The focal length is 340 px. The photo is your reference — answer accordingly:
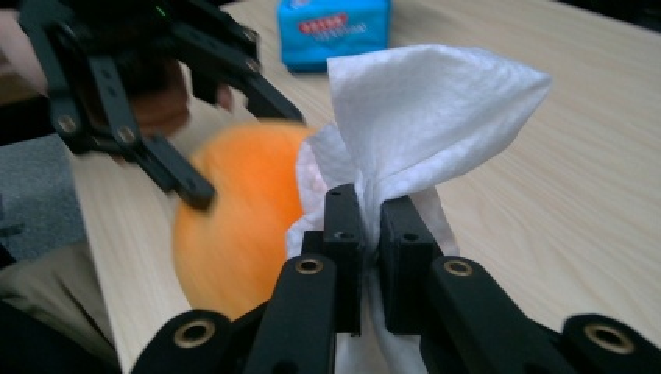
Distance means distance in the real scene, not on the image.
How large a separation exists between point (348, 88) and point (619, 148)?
0.978 feet

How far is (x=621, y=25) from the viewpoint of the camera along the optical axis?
0.403 m

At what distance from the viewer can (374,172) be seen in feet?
0.314

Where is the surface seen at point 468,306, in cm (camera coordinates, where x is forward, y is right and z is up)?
(5.7, 2.3, -2.0)

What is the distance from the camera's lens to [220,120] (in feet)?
1.086

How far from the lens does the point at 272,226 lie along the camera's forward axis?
0.114 m

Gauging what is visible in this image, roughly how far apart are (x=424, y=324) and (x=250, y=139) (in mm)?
101

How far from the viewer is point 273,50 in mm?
412

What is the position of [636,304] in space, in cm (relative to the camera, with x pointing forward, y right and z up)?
(19.7, 17.9, -6.9)

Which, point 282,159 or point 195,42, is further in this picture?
point 195,42

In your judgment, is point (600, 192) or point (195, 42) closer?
point (195, 42)

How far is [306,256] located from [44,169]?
1.609 meters

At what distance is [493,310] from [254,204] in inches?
3.38

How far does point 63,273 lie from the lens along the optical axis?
32.2 centimetres

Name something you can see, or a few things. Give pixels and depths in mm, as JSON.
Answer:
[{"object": "thin white wipe", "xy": [421, 117], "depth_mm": 91}]

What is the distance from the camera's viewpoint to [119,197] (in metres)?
0.274

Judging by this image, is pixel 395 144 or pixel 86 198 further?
pixel 86 198

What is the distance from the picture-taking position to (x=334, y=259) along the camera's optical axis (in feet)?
0.242
